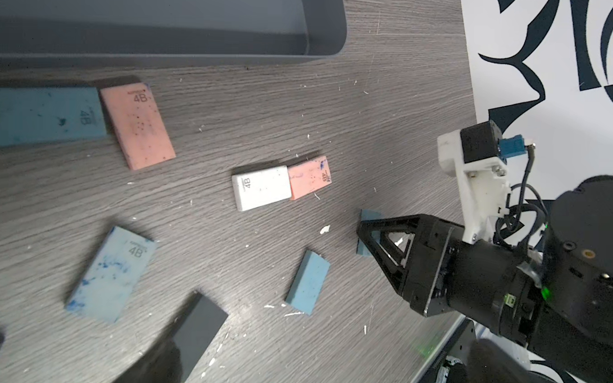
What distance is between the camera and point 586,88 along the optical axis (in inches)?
17.54

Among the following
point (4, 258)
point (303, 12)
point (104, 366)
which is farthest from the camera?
point (303, 12)

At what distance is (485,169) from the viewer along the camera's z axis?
22.5 cm

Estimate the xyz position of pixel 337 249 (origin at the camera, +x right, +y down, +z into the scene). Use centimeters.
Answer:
(3.1, 5.3, 29.4)

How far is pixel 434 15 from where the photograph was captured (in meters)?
0.432

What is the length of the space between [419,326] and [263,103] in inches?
12.83

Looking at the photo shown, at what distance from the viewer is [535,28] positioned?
471 millimetres

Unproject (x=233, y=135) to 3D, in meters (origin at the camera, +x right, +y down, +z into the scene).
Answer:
(-0.054, -0.039, 0.226)

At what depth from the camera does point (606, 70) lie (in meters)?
0.424

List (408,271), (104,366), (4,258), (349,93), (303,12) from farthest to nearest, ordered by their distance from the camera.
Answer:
(349,93) → (303,12) → (408,271) → (104,366) → (4,258)

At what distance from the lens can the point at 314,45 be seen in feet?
0.873

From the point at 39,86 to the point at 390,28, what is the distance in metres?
0.338

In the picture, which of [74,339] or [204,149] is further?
[204,149]

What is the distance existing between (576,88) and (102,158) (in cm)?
62.3

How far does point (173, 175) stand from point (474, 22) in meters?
0.584

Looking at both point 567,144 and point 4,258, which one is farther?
point 567,144

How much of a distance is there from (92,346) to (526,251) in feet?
0.890

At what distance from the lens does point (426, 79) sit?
0.414m

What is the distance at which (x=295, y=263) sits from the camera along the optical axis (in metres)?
0.261

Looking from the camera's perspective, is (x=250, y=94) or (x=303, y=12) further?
(x=303, y=12)

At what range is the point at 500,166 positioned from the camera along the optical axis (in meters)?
0.221

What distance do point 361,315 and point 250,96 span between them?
23.1cm

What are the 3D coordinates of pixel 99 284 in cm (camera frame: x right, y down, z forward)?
(-11.0, 4.6, 16.5)
